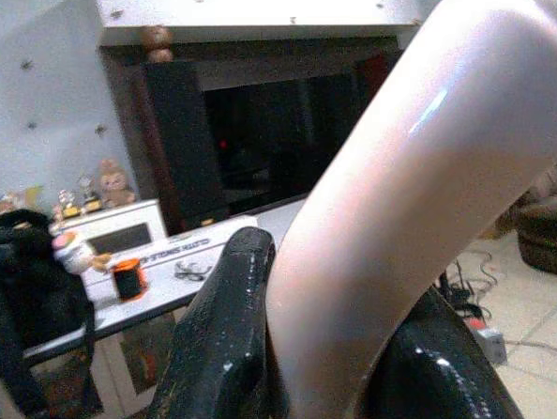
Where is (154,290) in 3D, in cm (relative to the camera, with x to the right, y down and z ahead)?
(-29.4, 19.2, 90.2)

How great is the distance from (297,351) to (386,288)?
18mm

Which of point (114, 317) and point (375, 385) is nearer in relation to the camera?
point (375, 385)

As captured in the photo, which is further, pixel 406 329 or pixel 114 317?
pixel 114 317

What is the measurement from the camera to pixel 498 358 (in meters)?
1.259

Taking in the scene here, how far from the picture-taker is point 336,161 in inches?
2.56

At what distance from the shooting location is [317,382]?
62 millimetres

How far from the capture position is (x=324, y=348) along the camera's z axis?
6.1 cm

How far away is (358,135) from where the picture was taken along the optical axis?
0.202ft

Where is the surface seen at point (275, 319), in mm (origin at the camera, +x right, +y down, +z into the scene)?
(-1, 19, 65)

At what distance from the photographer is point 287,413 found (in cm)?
6.5

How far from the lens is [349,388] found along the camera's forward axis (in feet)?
0.207

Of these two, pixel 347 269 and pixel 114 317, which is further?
pixel 114 317

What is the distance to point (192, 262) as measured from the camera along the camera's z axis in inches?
39.46

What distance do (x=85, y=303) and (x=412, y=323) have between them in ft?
2.936

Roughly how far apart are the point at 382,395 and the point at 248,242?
3.6 centimetres

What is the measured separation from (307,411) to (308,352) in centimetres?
1.1

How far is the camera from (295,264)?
6.2cm

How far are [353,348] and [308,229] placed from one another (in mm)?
20

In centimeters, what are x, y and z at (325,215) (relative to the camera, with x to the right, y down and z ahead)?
(0.7, 0.1, 6.1)

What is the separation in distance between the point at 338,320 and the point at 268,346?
1.3cm
